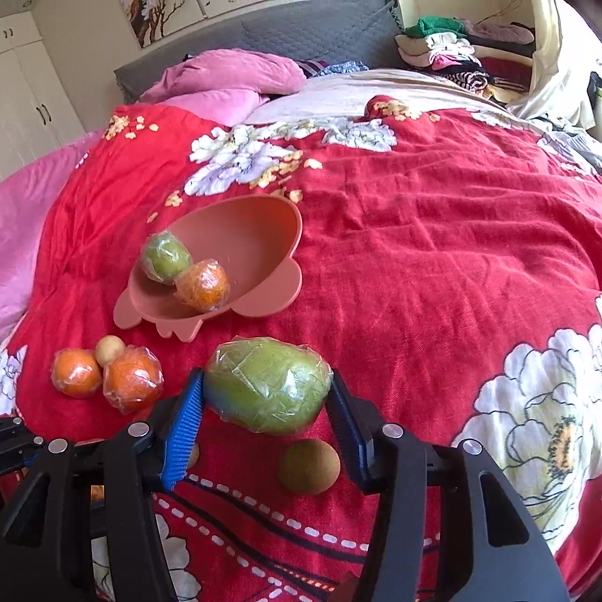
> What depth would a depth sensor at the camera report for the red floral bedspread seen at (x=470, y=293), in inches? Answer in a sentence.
The z-distance from the camera to the red floral bedspread is 5.0 in.
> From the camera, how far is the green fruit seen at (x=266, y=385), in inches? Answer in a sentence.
The range from the camera to the green fruit seen at (x=266, y=385) is 3.7 in.
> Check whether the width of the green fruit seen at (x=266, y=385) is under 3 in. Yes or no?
Yes
